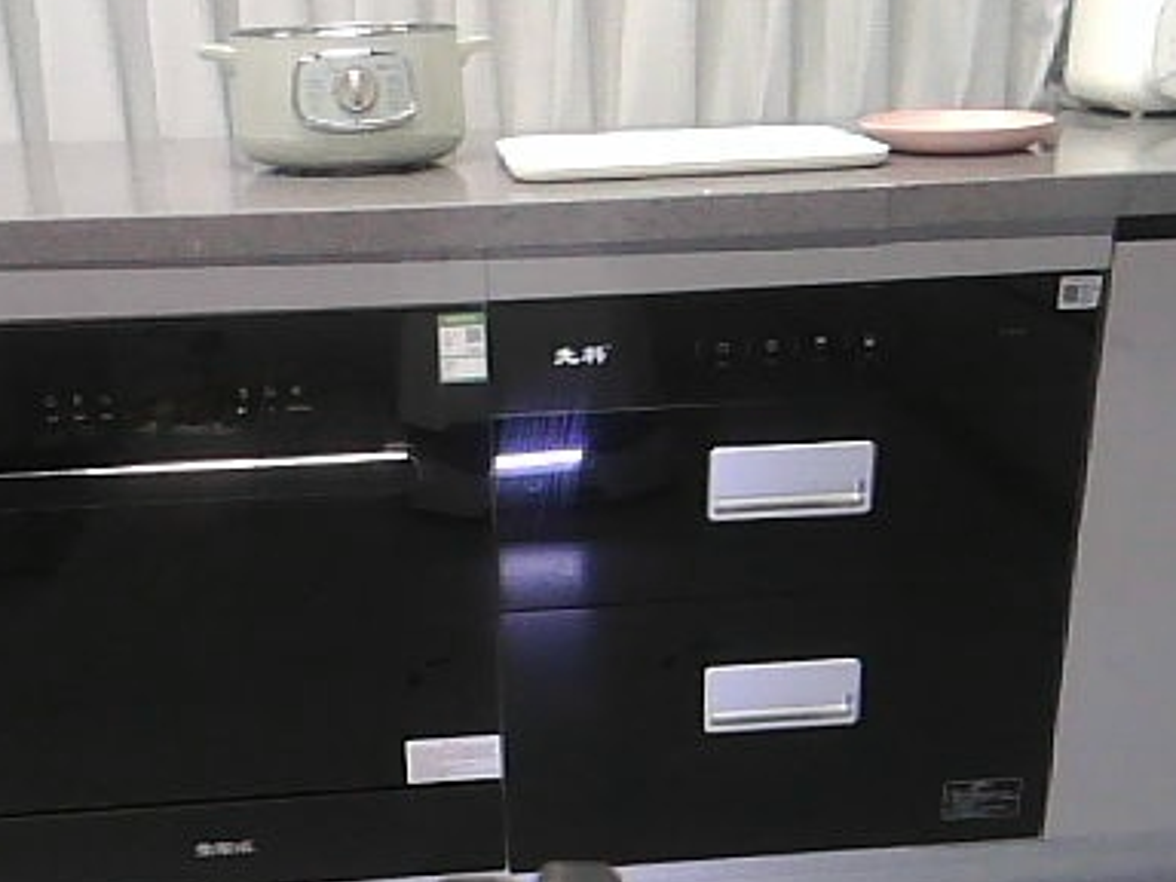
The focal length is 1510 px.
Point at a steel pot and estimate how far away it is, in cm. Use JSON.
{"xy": [347, 96], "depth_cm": 154.1}
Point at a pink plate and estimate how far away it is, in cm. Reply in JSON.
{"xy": [926, 133], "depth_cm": 151.2}
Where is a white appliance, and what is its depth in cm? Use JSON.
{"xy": [1171, 35], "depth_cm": 174.5}
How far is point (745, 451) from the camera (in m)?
1.464
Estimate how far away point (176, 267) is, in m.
1.352
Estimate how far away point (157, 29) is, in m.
1.897
